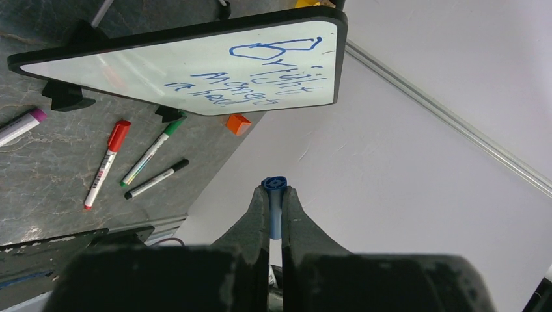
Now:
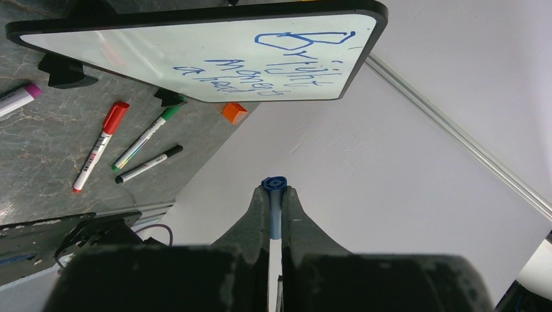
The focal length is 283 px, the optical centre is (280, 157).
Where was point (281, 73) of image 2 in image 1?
[268, 82]
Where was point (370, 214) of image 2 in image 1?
[382, 217]
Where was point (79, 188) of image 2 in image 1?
[89, 204]
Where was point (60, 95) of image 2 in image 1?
[65, 118]
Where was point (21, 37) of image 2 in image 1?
[22, 67]
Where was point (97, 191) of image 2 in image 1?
[108, 207]
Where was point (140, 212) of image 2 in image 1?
[152, 227]
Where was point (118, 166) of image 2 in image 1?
[126, 182]
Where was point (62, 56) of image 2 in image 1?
[61, 81]
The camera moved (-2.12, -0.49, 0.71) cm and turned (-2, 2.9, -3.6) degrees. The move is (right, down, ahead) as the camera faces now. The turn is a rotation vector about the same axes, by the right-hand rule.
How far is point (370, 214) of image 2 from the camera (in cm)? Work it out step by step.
In image 1: (382, 217)
Lens distortion: small
With the camera's turn undone = (382, 217) rotated by (2, -2.9, 3.6) degrees = (362, 212)
Shift in x = 362 - 370 = -8 px, too small to triangulate
Depth ≈ 82.2 cm
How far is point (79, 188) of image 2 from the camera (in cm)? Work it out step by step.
In image 1: (89, 204)
Lens distortion: small
With the camera's turn undone = (89, 204) rotated by (2, -2.9, 3.6) degrees = (66, 183)
Shift in x = 66 - 79 = -13 px
Pixels from centre = 66 - 280 = -214 px
Depth = (focal length · move right - pixels from centre · move ahead) / shift = (283 · (-2.12) - (-214) · 0.71) / (-13) = (-599.96 - (-151.94)) / (-13) = -448.02 / (-13) = 34.5 cm
